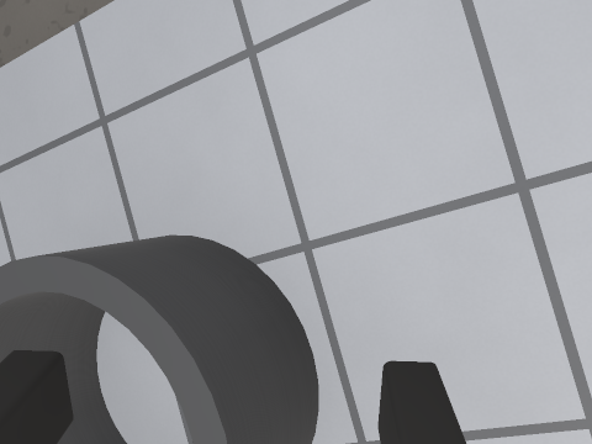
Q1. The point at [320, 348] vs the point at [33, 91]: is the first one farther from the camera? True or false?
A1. False.

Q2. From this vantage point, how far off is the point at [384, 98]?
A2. ~0.125 m.

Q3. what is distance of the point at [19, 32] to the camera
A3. ~0.179 m.

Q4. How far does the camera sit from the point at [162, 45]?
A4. ~0.152 m.

